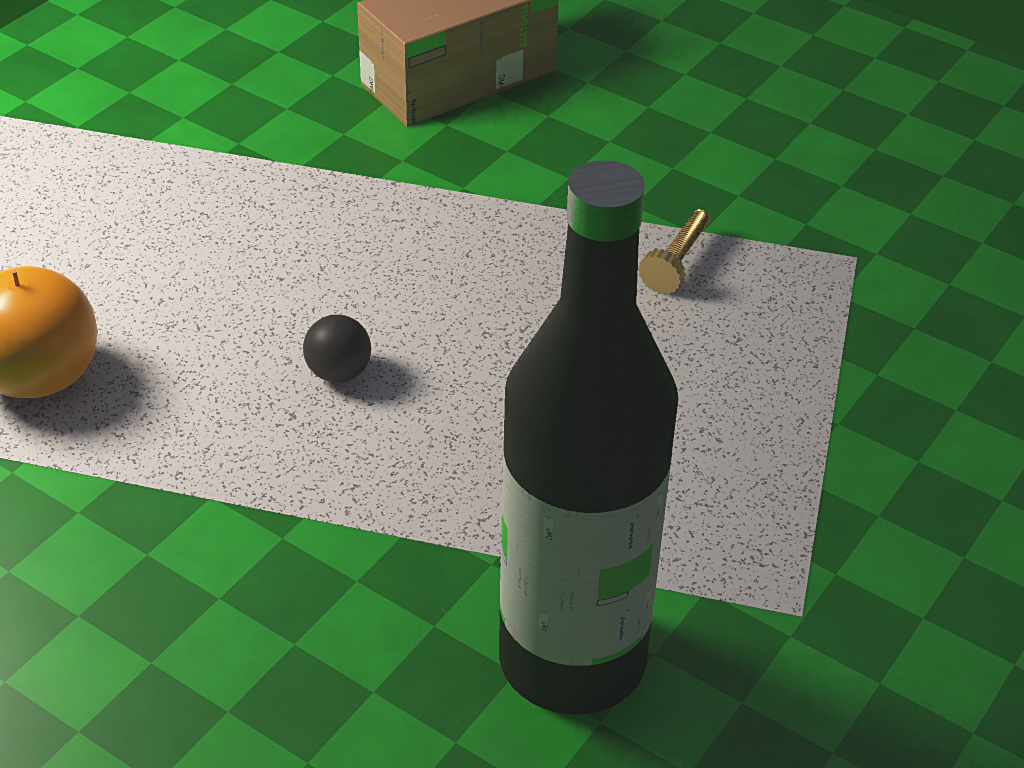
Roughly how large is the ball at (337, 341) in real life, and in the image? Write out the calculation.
Actual size ≈ 3.9 cm
Edge pixels: (337, 314), (337, 382)
Size in pixels = 382 - 314 = 68 px
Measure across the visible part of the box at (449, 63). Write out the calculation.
Actual size ≈ 14.2 cm
Edge pixels: (360, 63), (555, 63)
Size in pixels = 555 - 360 = 195 px
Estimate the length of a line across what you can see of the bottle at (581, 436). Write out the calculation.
Actual size ≈ 7.4 cm
Edge pixels: (504, 434), (673, 439)
Size in pixels = √((673 - 504)² + (439 - 434)²) = 169 px
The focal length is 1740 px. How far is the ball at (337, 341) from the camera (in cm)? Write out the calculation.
Distance = focal length × actual size / size in pixels = 1740 × 3.9 / 68 = 99.8 cm
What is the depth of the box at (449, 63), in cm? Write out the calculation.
Distance = focal length × actual size / size in pixels = 1740 × 14.2 / 195 = 126.7 cm
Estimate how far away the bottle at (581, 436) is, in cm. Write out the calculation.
Distance = focal length × actual size / size in pixels = 1740 × 7.4 / 169 = 76.2 cm
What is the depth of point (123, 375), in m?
1.031
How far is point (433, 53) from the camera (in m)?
1.188
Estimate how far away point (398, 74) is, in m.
1.194
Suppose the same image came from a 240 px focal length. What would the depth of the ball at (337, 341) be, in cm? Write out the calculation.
Distance = focal length × actual size / size in pixels = 240 × 3.9 / 68 = 13.8 cm
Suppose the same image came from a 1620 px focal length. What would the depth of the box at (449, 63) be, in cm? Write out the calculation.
Distance = focal length × actual size / size in pixels = 1620 × 14.2 / 195 = 118.0 cm
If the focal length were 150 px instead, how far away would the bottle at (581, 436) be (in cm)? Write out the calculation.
Distance = focal length × actual size / size in pixels = 150 × 7.4 / 169 = 6.6 cm
